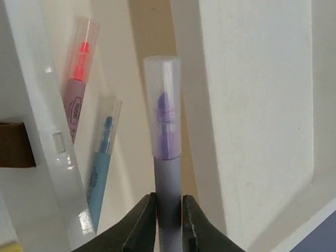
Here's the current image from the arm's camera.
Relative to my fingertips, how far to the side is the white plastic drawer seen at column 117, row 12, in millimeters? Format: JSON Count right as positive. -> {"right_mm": -50}
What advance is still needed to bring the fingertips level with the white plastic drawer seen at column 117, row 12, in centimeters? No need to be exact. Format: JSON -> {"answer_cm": 19}
